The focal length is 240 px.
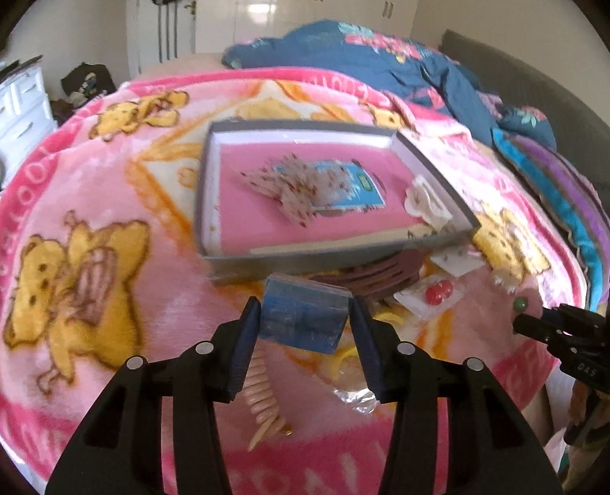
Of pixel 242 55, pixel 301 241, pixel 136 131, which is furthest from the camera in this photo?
pixel 242 55

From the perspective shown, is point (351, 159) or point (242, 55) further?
point (242, 55)

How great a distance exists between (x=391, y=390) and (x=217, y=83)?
60.6 cm

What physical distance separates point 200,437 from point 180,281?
15.8cm

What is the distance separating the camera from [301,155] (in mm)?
313

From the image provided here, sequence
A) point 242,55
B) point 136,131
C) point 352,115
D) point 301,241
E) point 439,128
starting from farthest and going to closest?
point 242,55 > point 439,128 > point 352,115 > point 136,131 > point 301,241

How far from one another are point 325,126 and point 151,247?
0.29m

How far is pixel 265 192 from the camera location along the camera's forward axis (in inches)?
9.04

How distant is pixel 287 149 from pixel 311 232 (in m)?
0.15

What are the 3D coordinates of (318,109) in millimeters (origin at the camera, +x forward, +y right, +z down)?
(430, 28, -279)

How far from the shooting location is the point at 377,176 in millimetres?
309

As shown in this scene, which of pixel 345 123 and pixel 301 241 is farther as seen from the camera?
pixel 345 123

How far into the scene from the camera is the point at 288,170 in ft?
0.79

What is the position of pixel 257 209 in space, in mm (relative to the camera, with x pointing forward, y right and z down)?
(239, -48, -39)

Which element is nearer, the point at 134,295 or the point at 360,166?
the point at 134,295

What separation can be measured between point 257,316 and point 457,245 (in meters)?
0.24

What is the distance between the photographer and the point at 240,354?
0.08 meters

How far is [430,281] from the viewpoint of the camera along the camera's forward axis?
20.5 cm

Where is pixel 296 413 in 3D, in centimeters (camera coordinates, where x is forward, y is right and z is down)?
(13.0, -0.6, 10.8)

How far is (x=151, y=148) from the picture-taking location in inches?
11.12

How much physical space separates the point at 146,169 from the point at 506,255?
506mm

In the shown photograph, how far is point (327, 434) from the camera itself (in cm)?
12.2

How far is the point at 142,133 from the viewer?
0.991 feet
